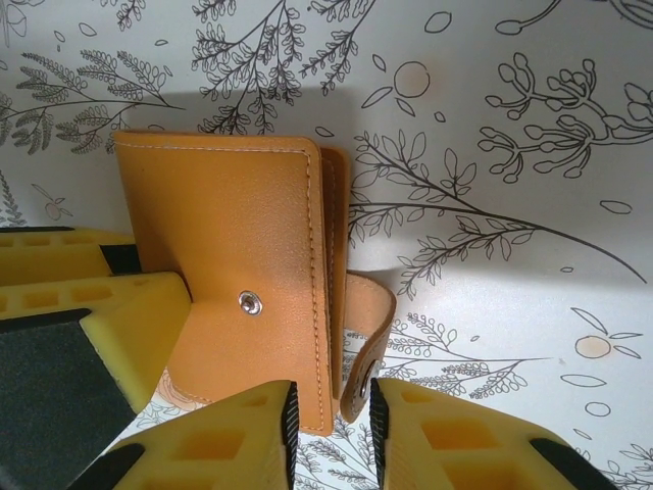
forward distance from fingertips along the gripper's axis to the card holder at (x=224, y=225)	4.1 cm
offset from gripper axis to the card holder at (x=224, y=225)	Left 3.2 cm / up 2.7 cm
